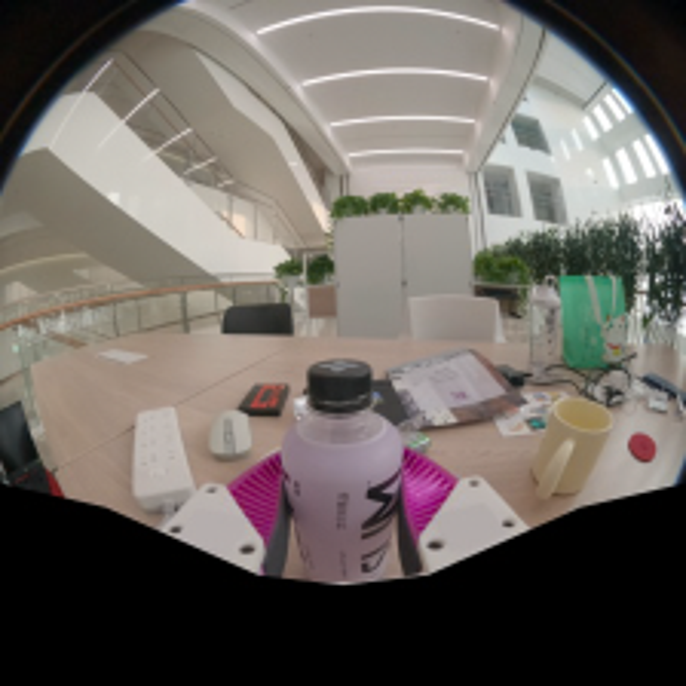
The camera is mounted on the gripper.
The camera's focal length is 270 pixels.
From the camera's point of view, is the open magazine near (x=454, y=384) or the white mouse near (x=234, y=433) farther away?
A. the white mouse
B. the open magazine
B. the open magazine
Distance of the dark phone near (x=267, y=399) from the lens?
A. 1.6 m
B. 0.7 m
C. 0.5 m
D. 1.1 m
C. 0.5 m
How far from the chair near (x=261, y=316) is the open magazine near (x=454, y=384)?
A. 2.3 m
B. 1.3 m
B. 1.3 m
